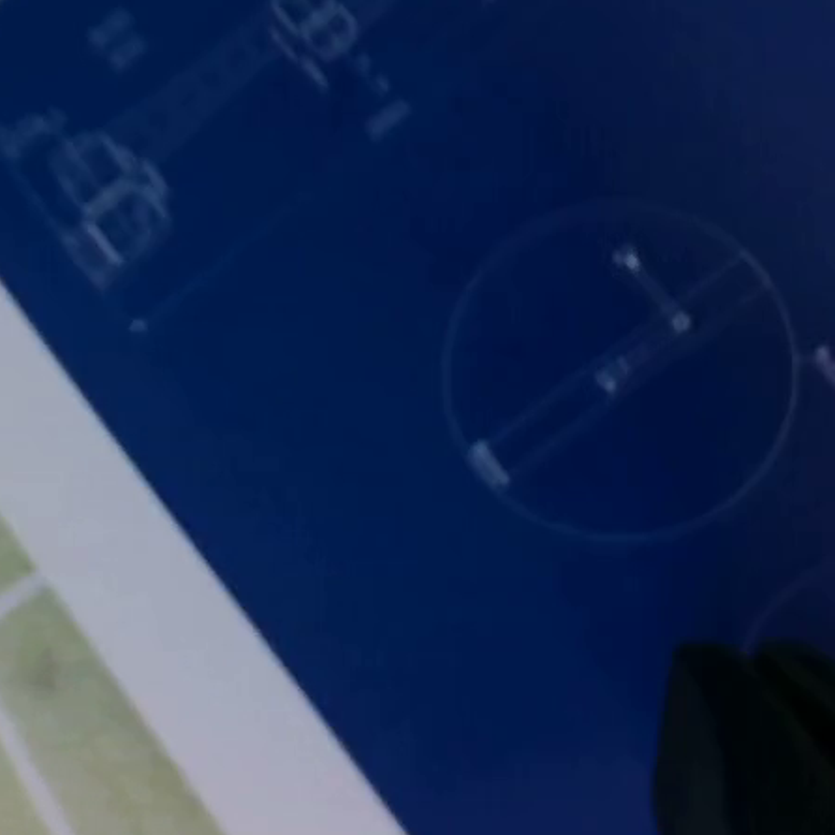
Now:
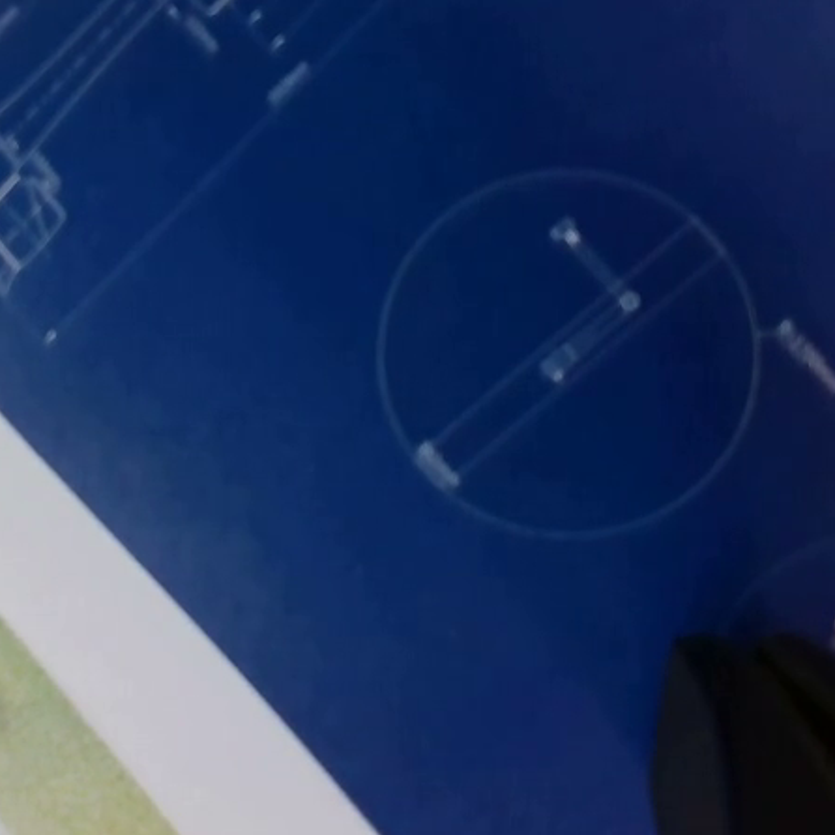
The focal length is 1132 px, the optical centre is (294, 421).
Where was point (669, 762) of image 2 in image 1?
on the gripper
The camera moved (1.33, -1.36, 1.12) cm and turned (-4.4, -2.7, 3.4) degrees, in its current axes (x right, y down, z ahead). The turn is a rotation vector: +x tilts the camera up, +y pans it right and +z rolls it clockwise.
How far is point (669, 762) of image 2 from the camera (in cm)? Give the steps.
Same point in image 1: it moves with the camera, so can't triangulate
Depth ≈ 11.4 cm
